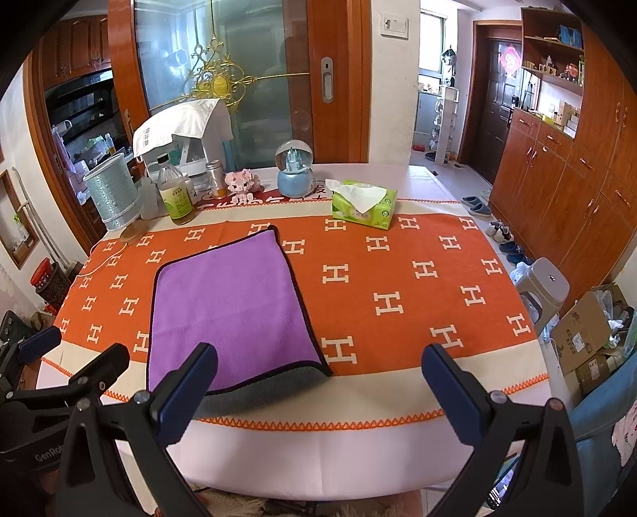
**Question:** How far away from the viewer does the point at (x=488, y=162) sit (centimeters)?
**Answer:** about 223.6 cm

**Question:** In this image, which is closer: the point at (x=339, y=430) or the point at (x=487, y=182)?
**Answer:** the point at (x=339, y=430)

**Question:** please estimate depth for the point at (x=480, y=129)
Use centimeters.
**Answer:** about 221.5 cm

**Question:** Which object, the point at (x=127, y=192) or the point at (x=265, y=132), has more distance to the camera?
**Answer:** the point at (x=265, y=132)

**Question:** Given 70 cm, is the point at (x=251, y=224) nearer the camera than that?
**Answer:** yes

